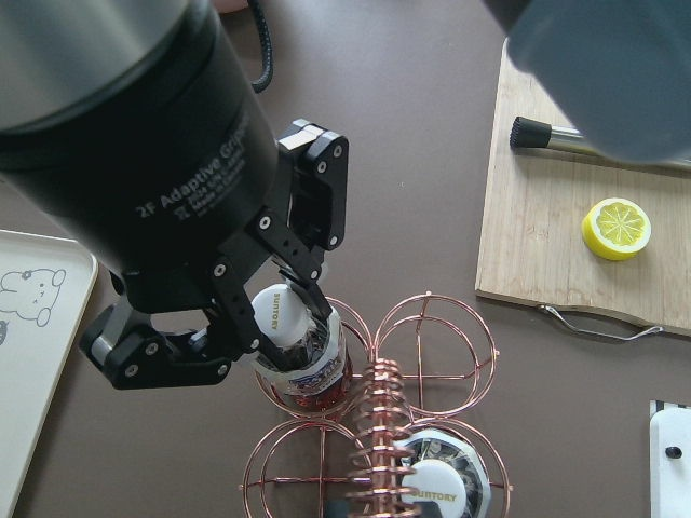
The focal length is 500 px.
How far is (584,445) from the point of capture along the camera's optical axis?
1.448 feet

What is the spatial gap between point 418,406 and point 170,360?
298mm

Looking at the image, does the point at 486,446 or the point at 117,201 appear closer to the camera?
the point at 117,201

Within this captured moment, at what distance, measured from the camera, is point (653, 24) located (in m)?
0.129

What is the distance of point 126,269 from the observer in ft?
0.555

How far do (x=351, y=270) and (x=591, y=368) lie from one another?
24.3cm

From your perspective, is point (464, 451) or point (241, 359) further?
point (464, 451)

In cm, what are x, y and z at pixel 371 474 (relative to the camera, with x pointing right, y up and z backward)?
(1.5, -12.2, -28.8)

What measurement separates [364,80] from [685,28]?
0.499 m

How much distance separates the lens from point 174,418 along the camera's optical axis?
45.3cm

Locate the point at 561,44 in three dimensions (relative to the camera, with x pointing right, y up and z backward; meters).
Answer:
(0.063, 0.063, -0.146)

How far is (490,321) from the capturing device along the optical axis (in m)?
0.485

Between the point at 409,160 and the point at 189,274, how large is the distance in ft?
1.347

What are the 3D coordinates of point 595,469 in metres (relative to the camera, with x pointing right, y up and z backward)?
(0.216, -0.180, -0.434)

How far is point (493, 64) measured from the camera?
604mm

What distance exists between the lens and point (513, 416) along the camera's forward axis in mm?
451

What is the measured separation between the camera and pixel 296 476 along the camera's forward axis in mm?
433

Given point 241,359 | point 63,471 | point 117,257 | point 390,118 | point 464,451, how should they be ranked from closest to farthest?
point 117,257 < point 241,359 < point 464,451 < point 63,471 < point 390,118

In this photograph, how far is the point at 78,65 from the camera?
11.7cm

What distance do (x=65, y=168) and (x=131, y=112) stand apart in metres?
0.023

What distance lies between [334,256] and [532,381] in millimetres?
223

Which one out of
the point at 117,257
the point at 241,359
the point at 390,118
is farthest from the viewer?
the point at 390,118

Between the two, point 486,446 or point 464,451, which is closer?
point 464,451
